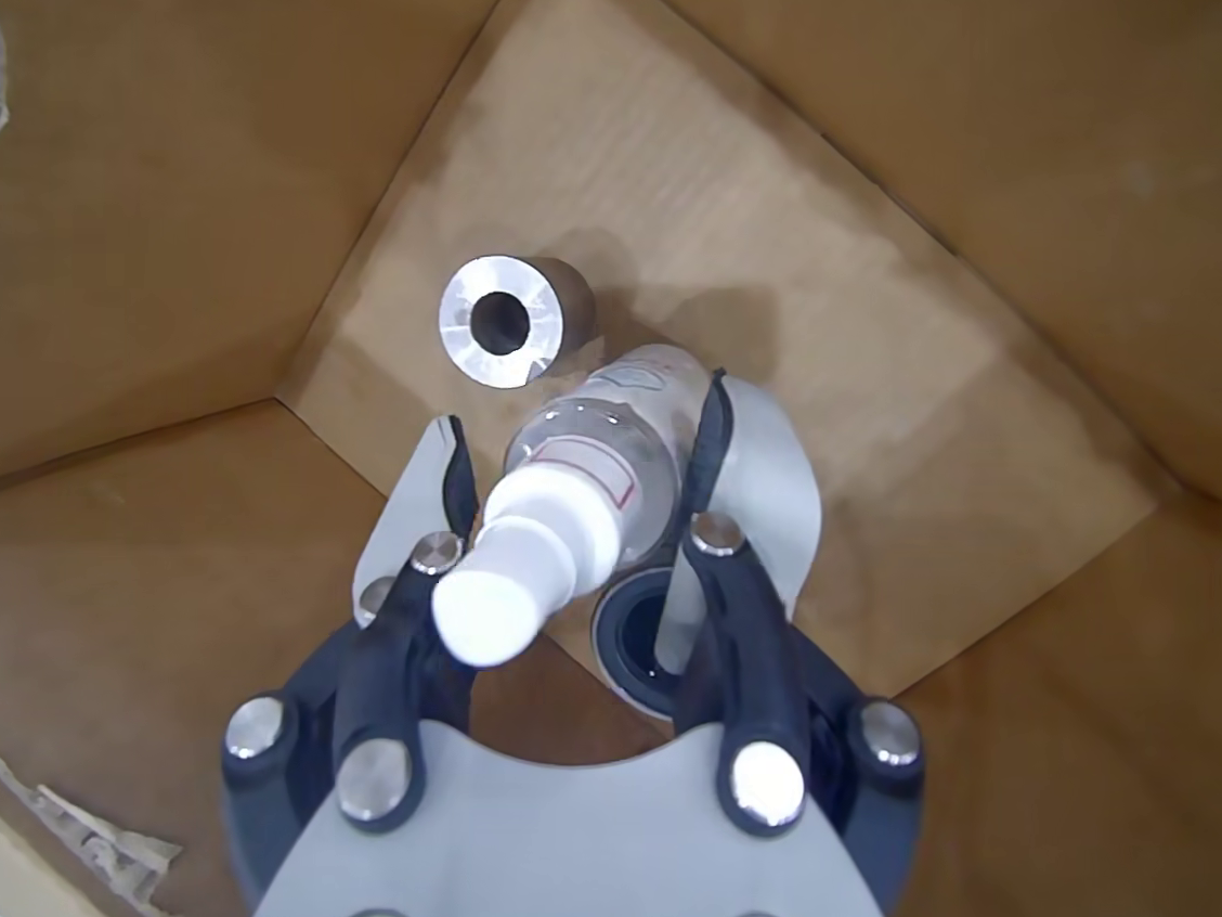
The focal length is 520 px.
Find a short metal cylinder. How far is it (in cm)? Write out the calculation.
Location: (501, 322)
Endpoints: (517, 258), (517, 386)
Apparent span = 386 − 258 = 128 px
Actual span ≈ 3.6 cm
Depth = focal length × actual span / apparent span = 520 × 3.6 / 128 = 14.6 cm
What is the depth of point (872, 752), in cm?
6.6
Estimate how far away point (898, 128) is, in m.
0.12
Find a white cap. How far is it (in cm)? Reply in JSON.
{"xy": [509, 594], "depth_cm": 7.4}
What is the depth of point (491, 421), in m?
0.21
